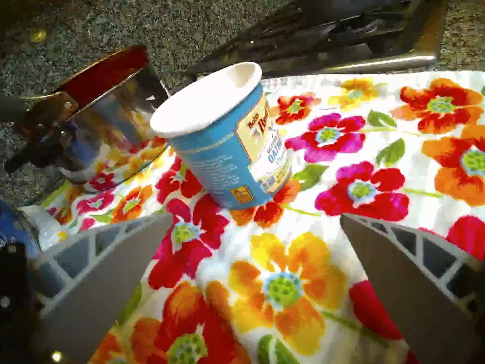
the upright cup located at (228, 136) breadth ... 2.7 inches
the upright cup located at (228, 136) distance from viewpoint ... 6.0 inches
